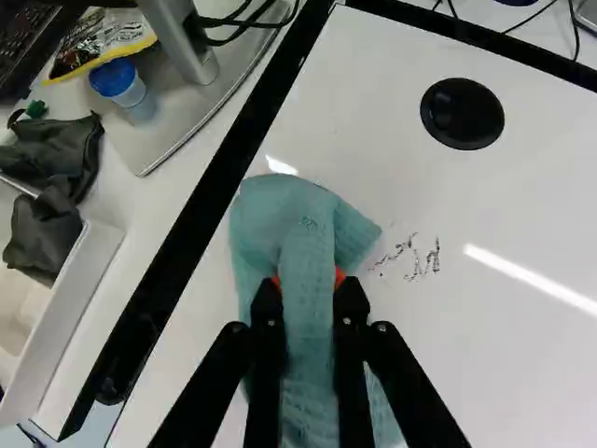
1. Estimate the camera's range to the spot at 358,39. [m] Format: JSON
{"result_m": 0.260}
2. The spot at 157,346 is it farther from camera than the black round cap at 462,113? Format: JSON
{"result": false}
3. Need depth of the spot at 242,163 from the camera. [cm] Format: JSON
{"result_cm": 28.9}
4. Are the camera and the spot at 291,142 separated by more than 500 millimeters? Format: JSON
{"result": false}
